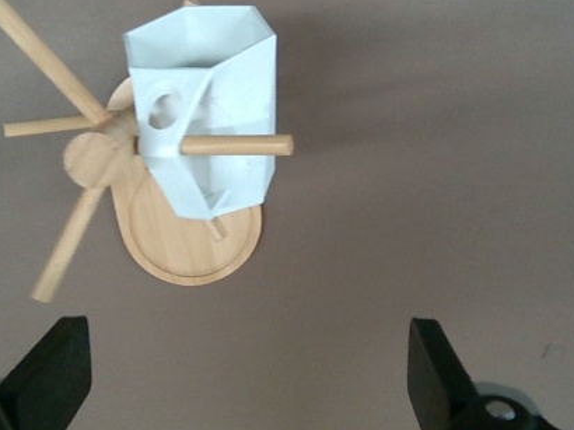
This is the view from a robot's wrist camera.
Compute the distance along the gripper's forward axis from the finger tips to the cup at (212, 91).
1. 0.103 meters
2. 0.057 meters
1

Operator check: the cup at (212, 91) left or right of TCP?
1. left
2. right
1

